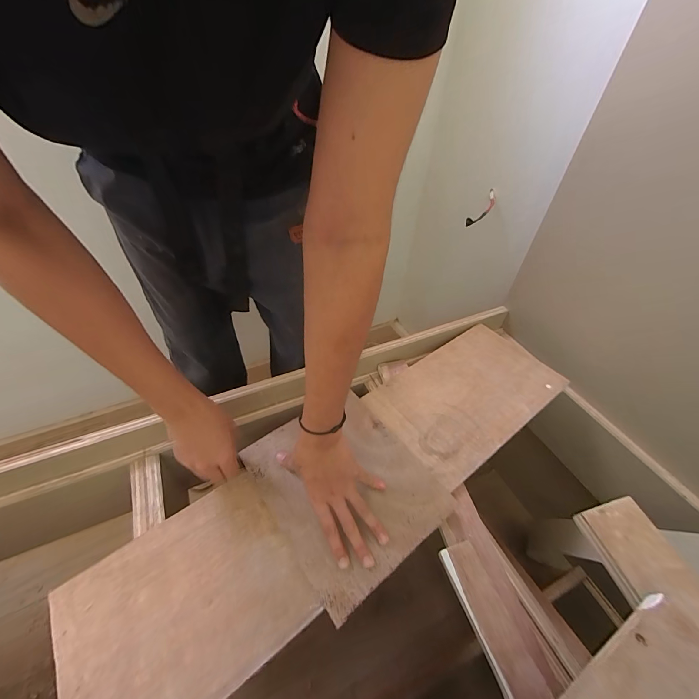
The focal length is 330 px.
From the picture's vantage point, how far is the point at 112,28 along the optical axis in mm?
330

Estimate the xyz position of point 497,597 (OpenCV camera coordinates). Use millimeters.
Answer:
(169, 282, 372)

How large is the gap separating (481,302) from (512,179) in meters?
0.400

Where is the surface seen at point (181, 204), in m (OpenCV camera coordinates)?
(-0.237, -0.204, 0.461)

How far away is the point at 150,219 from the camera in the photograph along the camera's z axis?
0.461 metres

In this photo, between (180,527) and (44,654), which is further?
(44,654)

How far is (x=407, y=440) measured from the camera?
1.697 ft

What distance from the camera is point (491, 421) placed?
1.766 ft

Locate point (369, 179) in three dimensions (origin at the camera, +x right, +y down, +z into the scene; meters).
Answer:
(0.013, -0.111, 0.213)

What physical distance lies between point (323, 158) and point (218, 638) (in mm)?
477

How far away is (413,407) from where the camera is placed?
22.02 inches

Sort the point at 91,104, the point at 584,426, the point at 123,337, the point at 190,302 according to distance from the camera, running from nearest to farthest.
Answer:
1. the point at 123,337
2. the point at 91,104
3. the point at 190,302
4. the point at 584,426

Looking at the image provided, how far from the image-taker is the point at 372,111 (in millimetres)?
188

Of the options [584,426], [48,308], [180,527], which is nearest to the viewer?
[48,308]

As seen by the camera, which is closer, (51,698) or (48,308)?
(48,308)

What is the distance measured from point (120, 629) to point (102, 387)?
85.9 cm

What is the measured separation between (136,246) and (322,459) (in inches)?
16.48

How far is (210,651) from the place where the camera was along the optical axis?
13.69 inches

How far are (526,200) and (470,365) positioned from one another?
35.0 centimetres

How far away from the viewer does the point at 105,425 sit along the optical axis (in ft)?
3.304

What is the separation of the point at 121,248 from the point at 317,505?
50.4 centimetres

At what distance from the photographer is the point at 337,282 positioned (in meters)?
0.261

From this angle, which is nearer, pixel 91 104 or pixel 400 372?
pixel 91 104
